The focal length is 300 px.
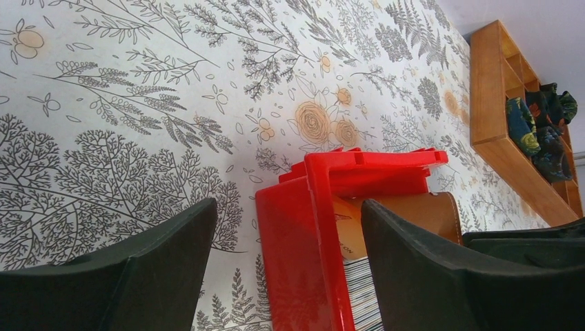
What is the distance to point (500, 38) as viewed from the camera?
0.504 m

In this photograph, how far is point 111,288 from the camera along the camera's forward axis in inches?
2.51

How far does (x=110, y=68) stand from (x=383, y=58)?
11.40 inches

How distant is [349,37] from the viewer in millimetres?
322

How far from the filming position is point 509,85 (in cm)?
52.3

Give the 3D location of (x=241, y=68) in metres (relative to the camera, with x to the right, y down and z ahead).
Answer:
(-0.041, -0.077, 0.229)

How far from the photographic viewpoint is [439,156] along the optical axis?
0.227 metres

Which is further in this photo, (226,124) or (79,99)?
(226,124)

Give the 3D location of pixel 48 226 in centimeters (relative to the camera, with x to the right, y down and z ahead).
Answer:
(-11.8, 2.8, 14.2)

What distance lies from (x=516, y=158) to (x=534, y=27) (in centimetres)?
26.6

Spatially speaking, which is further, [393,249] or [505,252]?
[505,252]

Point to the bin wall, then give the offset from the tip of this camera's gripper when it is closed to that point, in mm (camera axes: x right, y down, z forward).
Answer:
[303, 241], offset (8, 23, 22)

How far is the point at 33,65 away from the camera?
0.152m

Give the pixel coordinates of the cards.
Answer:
(362,296)

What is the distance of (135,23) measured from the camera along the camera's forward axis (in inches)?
7.39

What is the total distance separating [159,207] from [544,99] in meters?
0.646

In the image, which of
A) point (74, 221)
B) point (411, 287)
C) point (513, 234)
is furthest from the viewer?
point (513, 234)

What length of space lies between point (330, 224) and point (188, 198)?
9.0cm

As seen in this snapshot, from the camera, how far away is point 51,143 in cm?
14.9
